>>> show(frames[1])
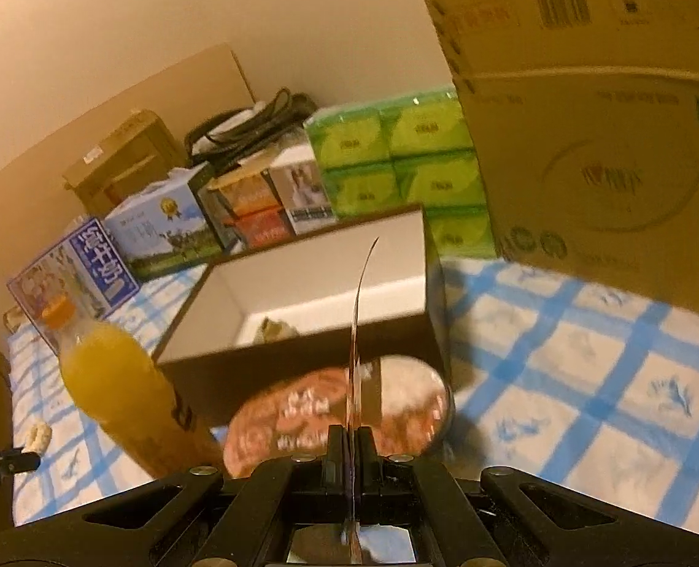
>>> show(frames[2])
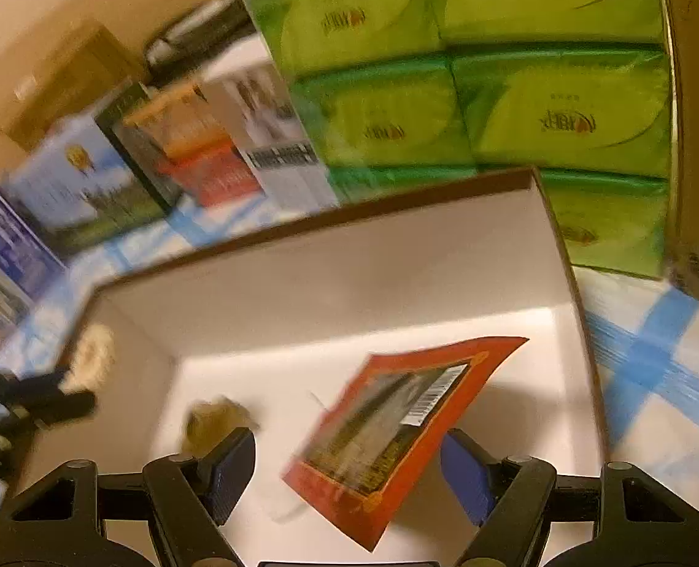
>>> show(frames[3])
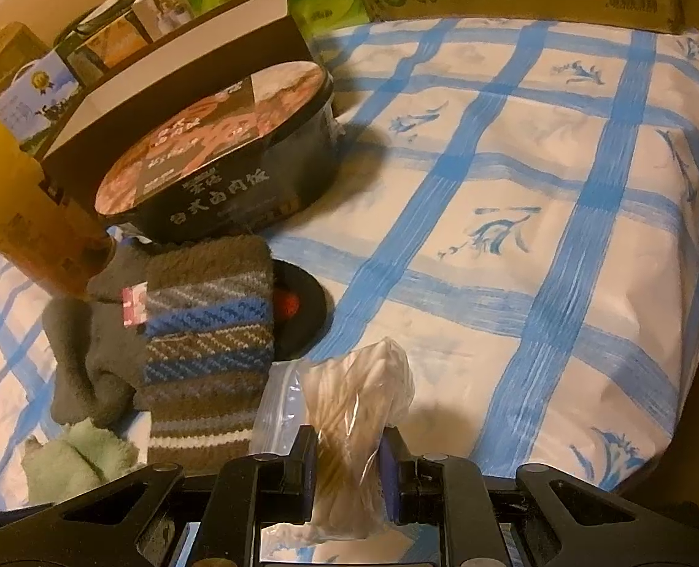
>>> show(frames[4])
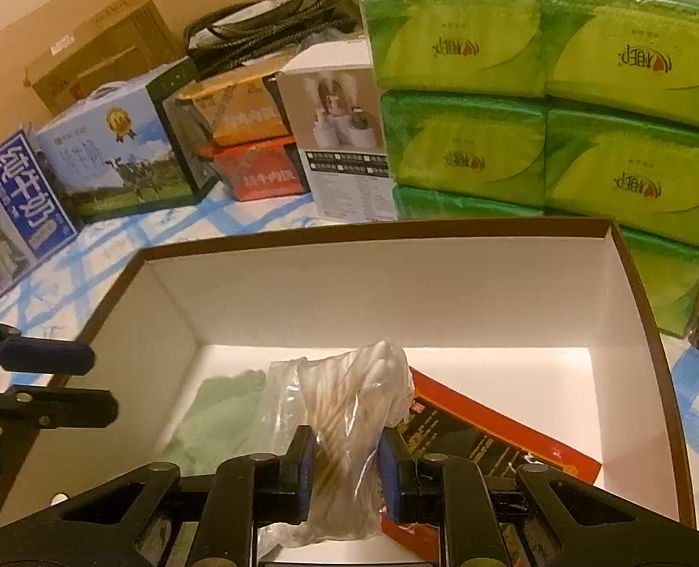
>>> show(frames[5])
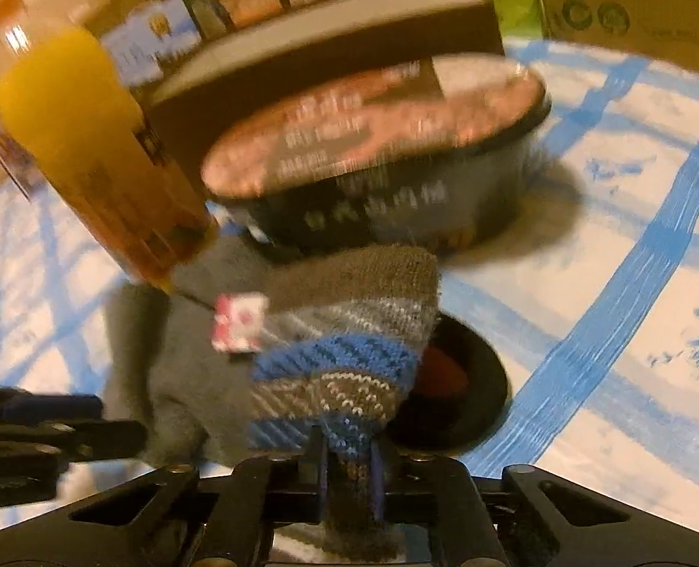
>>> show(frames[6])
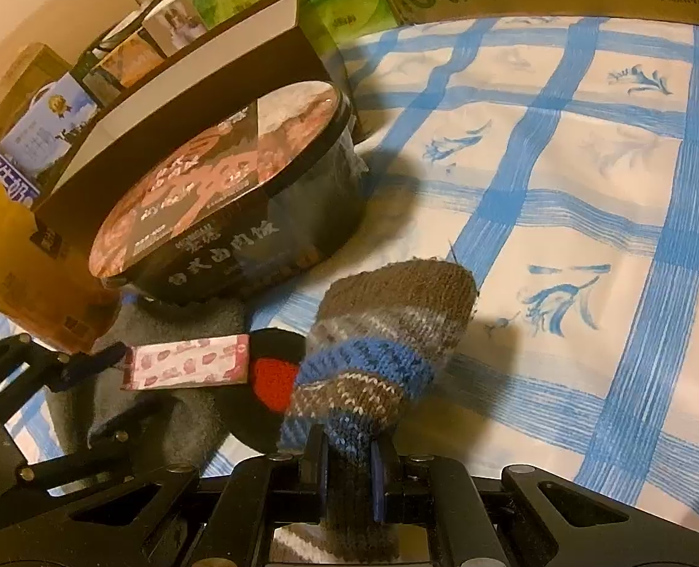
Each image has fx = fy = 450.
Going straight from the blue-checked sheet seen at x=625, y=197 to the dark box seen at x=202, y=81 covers 0.30 m.
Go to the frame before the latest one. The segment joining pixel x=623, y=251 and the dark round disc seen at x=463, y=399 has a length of 0.13 m.
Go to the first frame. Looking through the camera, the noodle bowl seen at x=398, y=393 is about 0.38 m away.
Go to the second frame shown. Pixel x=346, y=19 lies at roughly 0.26 m from the camera.
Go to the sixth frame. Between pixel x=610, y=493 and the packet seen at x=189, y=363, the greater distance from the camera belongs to the packet seen at x=189, y=363.
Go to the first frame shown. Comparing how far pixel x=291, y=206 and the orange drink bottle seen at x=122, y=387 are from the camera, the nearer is the orange drink bottle seen at x=122, y=387.
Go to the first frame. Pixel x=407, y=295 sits 0.65 m from the camera.
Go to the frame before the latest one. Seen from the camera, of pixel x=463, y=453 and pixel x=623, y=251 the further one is pixel x=623, y=251.
